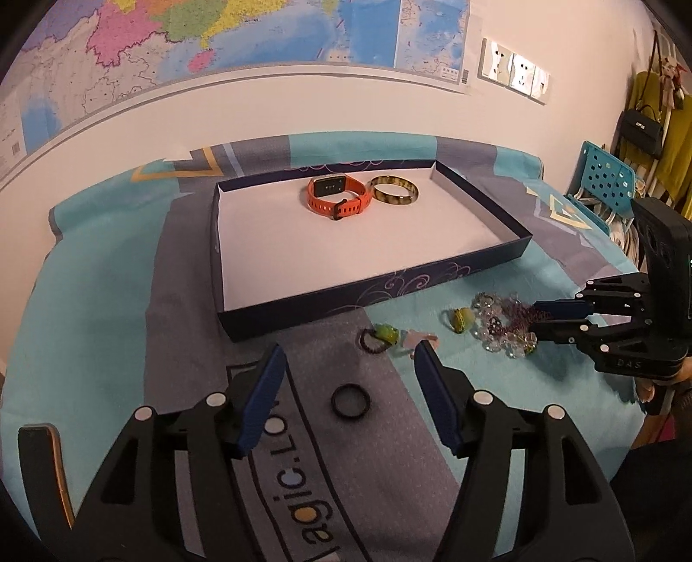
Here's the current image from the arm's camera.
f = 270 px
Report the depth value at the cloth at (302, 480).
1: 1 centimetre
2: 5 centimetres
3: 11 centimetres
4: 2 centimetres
3
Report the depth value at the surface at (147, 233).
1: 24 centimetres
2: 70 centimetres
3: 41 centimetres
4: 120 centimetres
1
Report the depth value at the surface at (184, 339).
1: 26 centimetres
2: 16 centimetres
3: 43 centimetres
2
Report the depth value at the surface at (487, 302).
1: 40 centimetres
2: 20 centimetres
2
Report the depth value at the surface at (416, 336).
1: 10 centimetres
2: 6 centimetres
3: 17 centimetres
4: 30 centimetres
3
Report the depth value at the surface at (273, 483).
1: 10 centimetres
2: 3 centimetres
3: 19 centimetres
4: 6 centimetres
1
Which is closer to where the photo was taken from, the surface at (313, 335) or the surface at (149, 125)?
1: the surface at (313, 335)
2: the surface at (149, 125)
1
